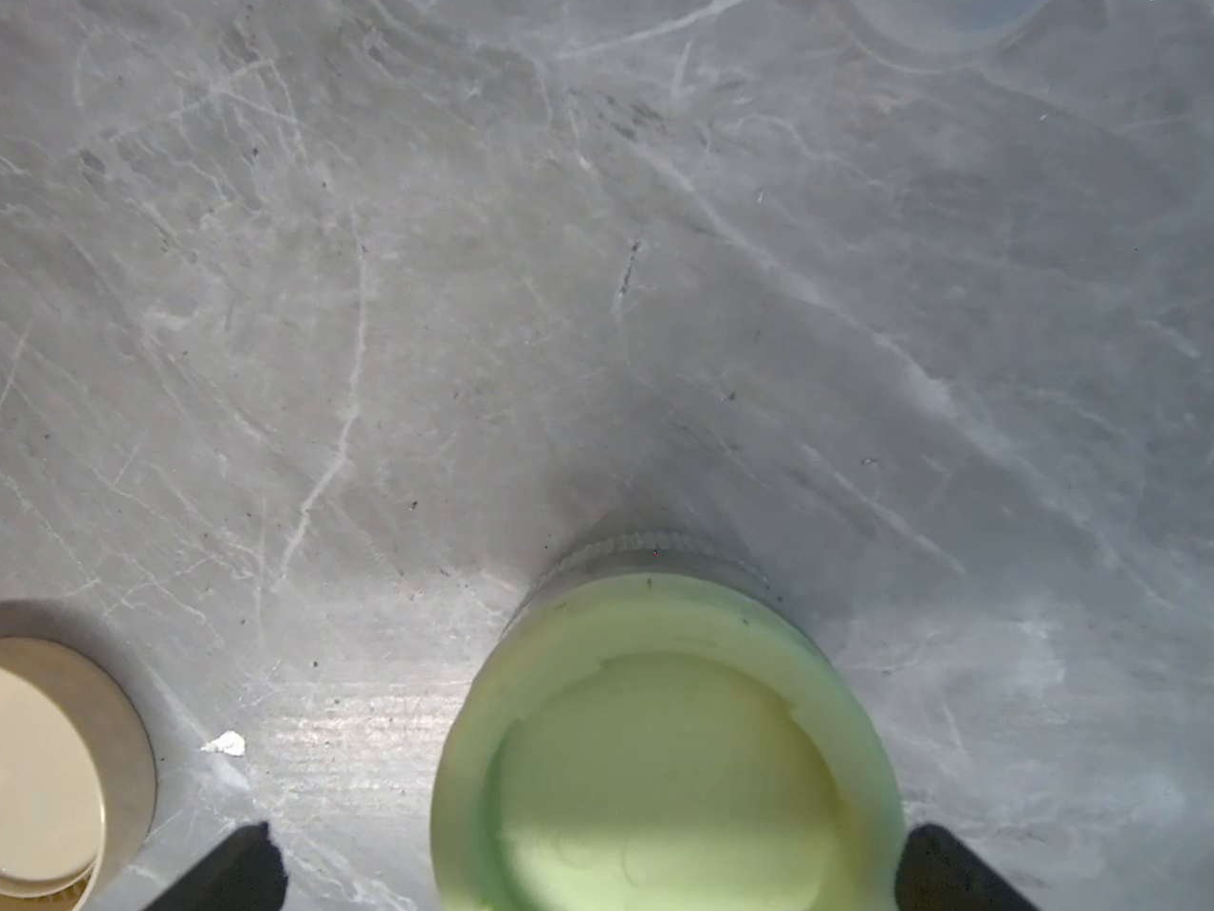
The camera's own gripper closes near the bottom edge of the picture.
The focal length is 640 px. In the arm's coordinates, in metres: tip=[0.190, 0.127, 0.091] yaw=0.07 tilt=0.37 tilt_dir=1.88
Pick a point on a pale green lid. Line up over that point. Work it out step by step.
Pale green lid: pixel (668, 822)
Going straight down, the gripper lands at: (602, 792)
Error right in the image ≈ 0.012 m
Error up in the image ≈ -0.006 m
Image right, in the arm's axes = (cos(yaw), sin(yaw)) = (cos(0.07), sin(0.07)) = (0.998, 0.070)
Image up, in the arm's axes = (-sin(yaw), cos(yaw)) = (-0.070, 0.998)
Move = error right × image right + error up × image up = 0.012 × (0.998, 0.070) + (-0.006) × (-0.070, 0.998) = (0.012, -0.005) m
Target = tip + move = (0.190, 0.127) + (0.012, -0.005) = (0.202, 0.122) m
Length of the move = √(0.012² + (-0.005)²) = 0.013 m
Already lined up (within 0.02 m)? 0.013 < 0.02, so yes
